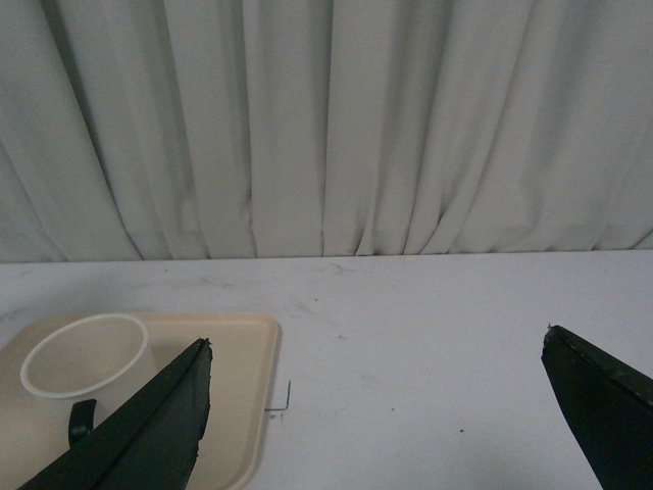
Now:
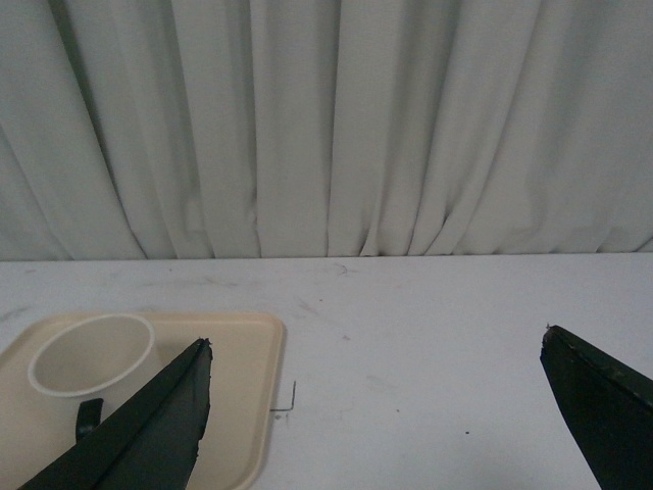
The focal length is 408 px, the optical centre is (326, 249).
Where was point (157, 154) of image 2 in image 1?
[151, 155]
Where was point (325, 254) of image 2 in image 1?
[321, 254]
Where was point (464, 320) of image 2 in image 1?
[460, 318]
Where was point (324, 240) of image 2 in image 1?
[320, 239]
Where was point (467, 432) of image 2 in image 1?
[462, 430]
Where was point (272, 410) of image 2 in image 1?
[267, 410]
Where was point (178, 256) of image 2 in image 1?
[173, 257]
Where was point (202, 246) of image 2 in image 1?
[198, 247]
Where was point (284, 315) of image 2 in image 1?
[279, 315]
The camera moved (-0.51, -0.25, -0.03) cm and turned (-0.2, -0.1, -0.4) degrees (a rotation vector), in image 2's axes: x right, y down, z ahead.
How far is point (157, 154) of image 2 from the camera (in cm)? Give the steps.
Same point in image 1: (151, 155)
Lens distortion: small
Corrected for the turn = (151, 155) rotated by (0.2, 0.1, 0.4) degrees = (152, 152)
Shift in x = 152 - 157 = -5 px, too small to triangulate
Depth ≈ 48.7 cm
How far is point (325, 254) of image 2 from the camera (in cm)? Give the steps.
Same point in image 1: (321, 254)
Lens distortion: small
Corrected for the turn = (321, 254) rotated by (0.2, 0.1, 0.4) degrees = (322, 253)
Shift in x = 322 - 325 = -3 px, too small to triangulate
Depth ≈ 61.3 cm
